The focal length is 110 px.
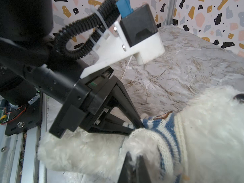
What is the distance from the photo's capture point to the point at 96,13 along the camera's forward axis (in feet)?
0.342

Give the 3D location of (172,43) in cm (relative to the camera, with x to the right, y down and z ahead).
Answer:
(24.6, -21.8, 52.0)

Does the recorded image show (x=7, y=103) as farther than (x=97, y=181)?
Yes

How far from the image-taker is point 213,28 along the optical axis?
0.500 m

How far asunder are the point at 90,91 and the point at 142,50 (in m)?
0.061

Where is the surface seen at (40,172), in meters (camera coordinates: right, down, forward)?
(-0.153, 0.145, 0.231)

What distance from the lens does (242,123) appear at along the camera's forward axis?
0.094 metres

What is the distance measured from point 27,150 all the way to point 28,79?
211 mm

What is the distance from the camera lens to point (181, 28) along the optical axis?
661 mm

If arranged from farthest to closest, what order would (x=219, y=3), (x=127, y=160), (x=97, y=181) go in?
(x=219, y=3) → (x=97, y=181) → (x=127, y=160)

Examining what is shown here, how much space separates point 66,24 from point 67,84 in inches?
21.49

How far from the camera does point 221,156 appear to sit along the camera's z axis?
0.311 feet

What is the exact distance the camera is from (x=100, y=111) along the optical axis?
0.431 ft

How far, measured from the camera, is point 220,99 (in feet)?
0.395

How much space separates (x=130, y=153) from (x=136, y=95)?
0.827 feet

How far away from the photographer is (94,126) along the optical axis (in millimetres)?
140

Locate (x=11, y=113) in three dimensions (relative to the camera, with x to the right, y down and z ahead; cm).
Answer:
(-28.4, 5.4, 32.5)

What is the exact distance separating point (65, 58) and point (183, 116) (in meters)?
0.156

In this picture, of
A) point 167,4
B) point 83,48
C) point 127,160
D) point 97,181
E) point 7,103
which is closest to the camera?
point 127,160

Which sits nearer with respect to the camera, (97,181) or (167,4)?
(97,181)

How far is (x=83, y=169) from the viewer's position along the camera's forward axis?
0.146m

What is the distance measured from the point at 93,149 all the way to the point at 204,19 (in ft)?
2.348

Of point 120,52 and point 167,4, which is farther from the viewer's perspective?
point 167,4
